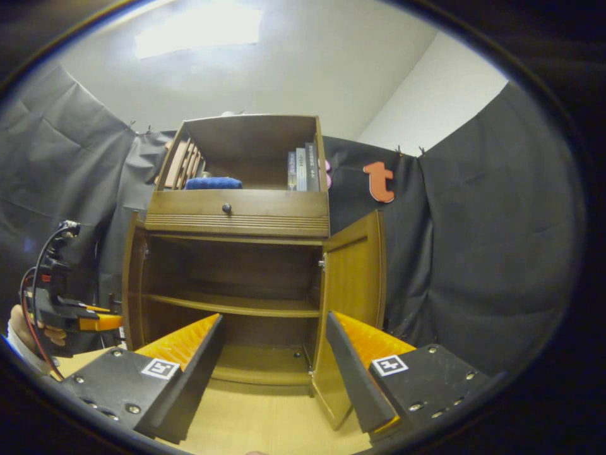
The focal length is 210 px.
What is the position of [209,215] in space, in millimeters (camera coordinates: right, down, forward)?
(-261, -39, 523)

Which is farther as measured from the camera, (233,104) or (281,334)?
(233,104)

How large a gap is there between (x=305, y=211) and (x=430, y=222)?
89.7 centimetres

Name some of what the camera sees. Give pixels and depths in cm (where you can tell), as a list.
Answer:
- light wooden table (259, 418)
- wooden shoe cabinet (238, 218): 53.4 cm
- blue cloth (213, 183): 57.8 cm

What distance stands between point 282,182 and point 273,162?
0.516 ft

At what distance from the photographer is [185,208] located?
0.517 metres

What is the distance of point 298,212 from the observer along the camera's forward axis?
56.2cm

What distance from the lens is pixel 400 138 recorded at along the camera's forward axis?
162.3 centimetres

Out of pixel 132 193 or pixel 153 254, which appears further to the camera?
pixel 132 193

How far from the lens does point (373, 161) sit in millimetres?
1174

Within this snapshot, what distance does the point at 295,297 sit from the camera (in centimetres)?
82.7

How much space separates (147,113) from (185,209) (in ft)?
8.335

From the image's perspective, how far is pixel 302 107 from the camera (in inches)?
83.09

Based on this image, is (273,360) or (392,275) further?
(392,275)

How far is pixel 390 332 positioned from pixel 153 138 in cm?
186.3

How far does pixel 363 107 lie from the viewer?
2.095m

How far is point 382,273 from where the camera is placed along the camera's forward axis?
0.830 feet

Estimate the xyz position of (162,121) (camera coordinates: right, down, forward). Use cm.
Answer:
(-177.8, -164.7, 184.4)
